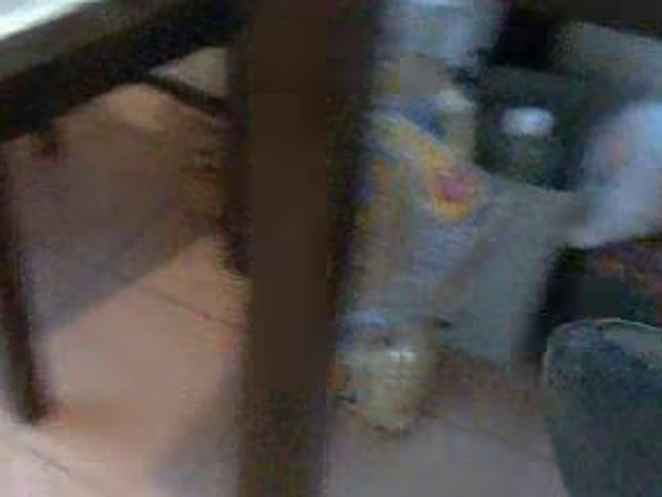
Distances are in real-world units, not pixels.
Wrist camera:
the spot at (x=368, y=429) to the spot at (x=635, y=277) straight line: 311 mm.
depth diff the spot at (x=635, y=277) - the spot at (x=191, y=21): 140 mm.
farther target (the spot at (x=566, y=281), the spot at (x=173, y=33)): The spot at (x=566, y=281).
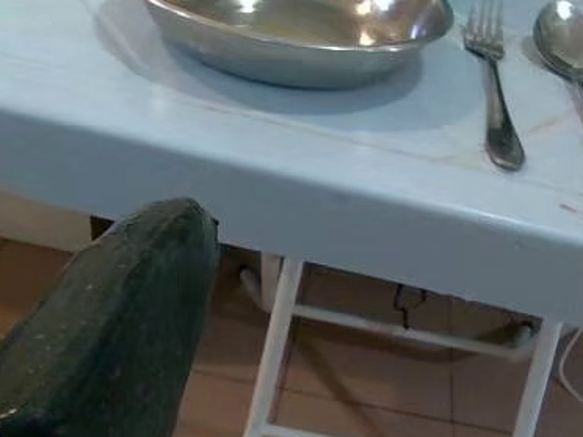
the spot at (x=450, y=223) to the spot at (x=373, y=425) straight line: 809 mm.
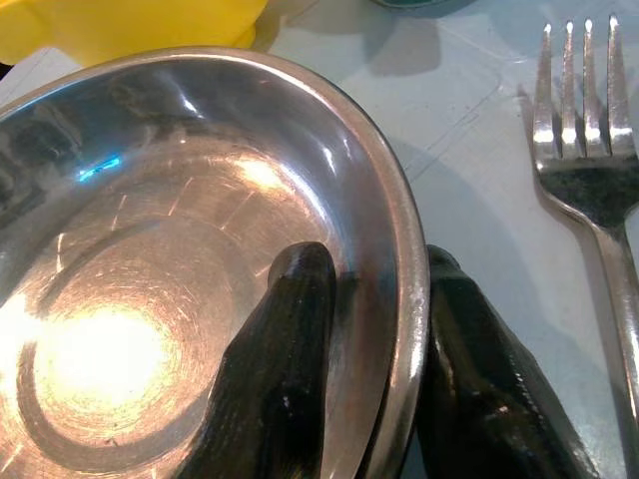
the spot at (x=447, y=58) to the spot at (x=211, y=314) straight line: 117 mm.
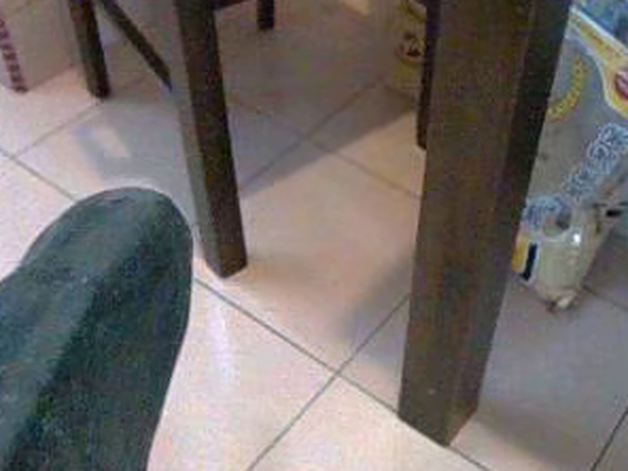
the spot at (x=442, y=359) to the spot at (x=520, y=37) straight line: 364 mm.
